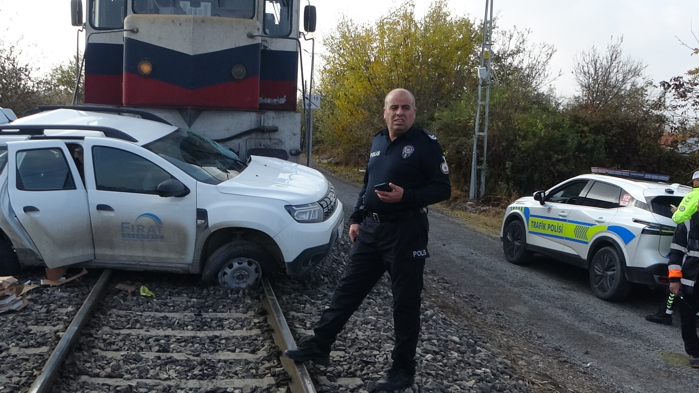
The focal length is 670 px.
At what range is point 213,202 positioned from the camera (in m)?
6.52

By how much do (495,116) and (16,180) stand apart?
16374 millimetres

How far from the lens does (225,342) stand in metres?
5.34

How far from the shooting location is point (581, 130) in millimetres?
20597

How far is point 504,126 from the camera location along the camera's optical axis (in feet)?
66.7

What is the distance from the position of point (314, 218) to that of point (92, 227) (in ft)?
7.31

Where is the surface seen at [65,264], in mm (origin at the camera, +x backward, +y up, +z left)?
(-6591, -690, 2887)

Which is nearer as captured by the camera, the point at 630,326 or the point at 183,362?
the point at 183,362

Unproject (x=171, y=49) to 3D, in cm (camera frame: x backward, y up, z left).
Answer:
(-886, 199, 241)

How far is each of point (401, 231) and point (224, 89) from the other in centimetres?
532

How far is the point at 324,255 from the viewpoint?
22.4 feet

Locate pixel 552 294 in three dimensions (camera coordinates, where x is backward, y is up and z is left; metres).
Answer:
(-9.03, -1.26, -2.57)

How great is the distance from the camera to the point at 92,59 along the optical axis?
9.35m

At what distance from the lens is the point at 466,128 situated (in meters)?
21.8

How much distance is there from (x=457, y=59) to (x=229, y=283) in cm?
2113

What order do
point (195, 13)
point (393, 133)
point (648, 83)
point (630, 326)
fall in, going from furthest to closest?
point (648, 83) → point (195, 13) → point (630, 326) → point (393, 133)

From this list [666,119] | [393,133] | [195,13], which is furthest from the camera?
[666,119]

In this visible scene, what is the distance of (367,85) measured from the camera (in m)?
26.7

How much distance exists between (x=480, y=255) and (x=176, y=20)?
242 inches

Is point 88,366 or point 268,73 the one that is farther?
point 268,73

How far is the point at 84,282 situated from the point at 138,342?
179 centimetres

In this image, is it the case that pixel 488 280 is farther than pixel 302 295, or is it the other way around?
pixel 488 280

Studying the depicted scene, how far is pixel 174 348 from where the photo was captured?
5.15m
